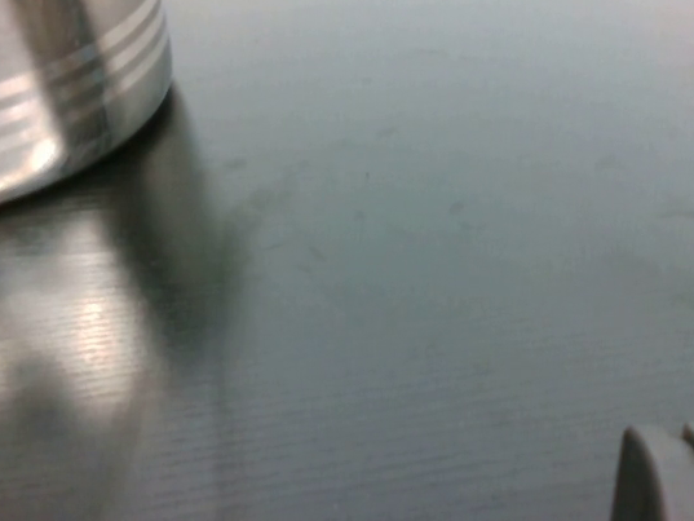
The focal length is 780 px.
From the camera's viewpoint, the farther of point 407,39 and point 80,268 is point 407,39.
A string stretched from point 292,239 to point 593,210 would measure 5.2 inches.
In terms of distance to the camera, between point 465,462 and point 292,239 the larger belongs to point 292,239.
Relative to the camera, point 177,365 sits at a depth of 11.0 inches.
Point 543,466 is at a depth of 10.0 inches.
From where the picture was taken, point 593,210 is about 13.5 inches away.
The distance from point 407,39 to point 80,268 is 9.6 inches.
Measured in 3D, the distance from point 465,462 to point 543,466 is 1.0 inches.
